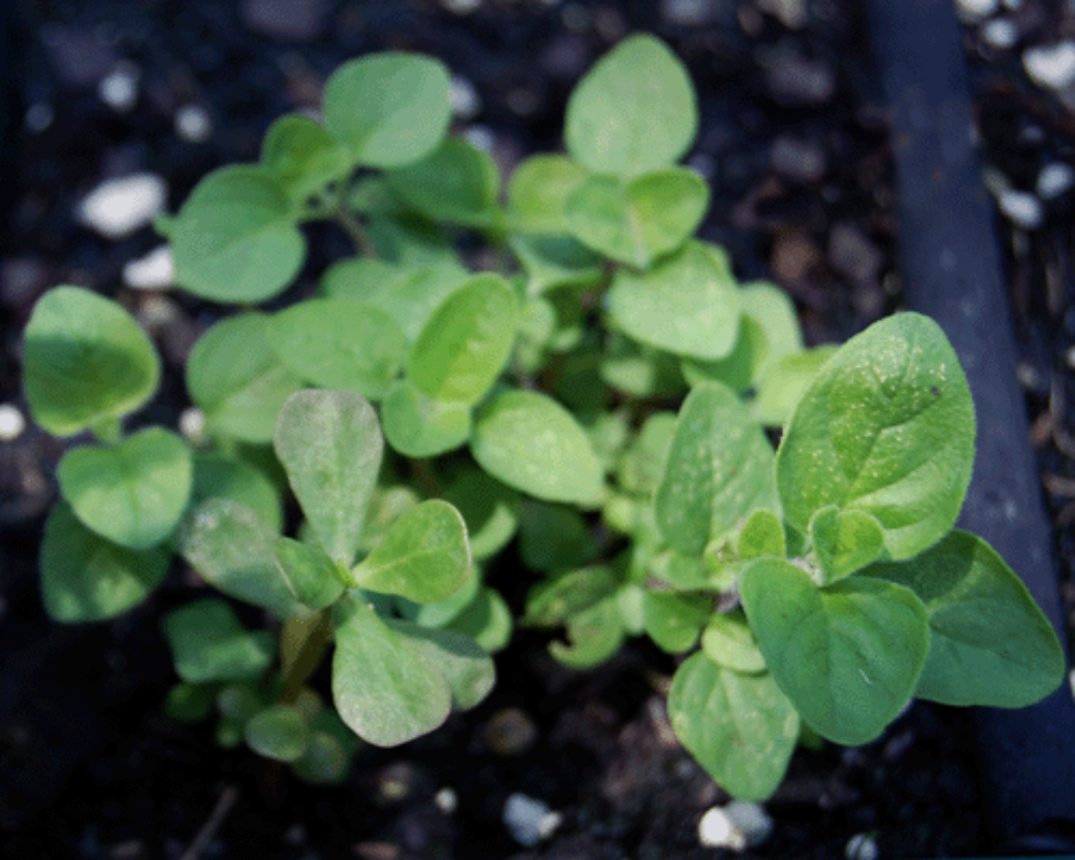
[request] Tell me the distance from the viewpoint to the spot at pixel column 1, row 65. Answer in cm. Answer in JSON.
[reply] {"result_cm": 16.0}
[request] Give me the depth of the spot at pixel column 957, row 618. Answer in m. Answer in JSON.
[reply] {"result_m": 0.103}
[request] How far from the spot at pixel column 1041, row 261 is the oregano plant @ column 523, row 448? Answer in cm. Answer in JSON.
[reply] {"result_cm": 6.5}
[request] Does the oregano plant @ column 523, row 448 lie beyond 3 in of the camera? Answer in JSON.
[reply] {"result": true}
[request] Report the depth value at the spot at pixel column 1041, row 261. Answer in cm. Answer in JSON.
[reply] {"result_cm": 14.8}
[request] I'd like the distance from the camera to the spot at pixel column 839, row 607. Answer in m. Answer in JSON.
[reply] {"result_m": 0.101}
